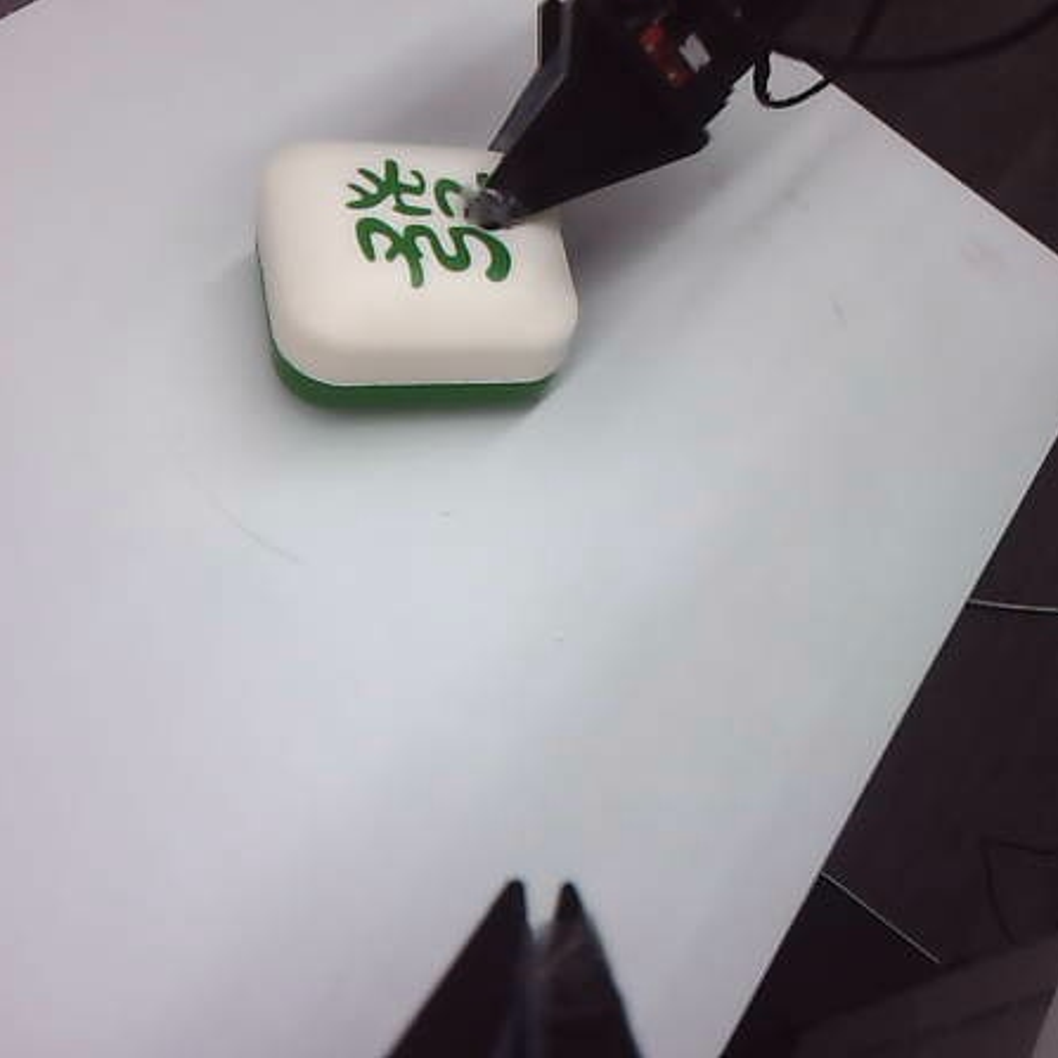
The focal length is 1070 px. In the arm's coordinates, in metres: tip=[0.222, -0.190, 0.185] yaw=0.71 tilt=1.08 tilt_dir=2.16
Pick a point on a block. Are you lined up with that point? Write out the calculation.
Block: pixel (391, 294)
Going straight down, the gripper lands: below the picture
Error right in the picture ≈ -0.038 m
Error up in the picture ≈ 0.225 m
Picture right, in the arm's axes = (cos(yaw), sin(yaw)) = (cos(0.71), sin(0.71)) = (0.758, 0.652)
Picture up, in the arm's axes = (-sin(yaw), cos(yaw)) = (-0.652, 0.758)
Move = error right × picture right + error up × picture up = -0.038 × (0.758, 0.652) + 0.225 × (-0.652, 0.758) = (-0.176, 0.146) m
Goal = tip + move = (0.222, -0.190) + (-0.176, 0.146) = (0.046, -0.044) m
Length of the move = √((-0.176)² + 0.146²) = 0.229 m
Lined up (within 0.02 m)? 0.229 ≥ 0.02, so no
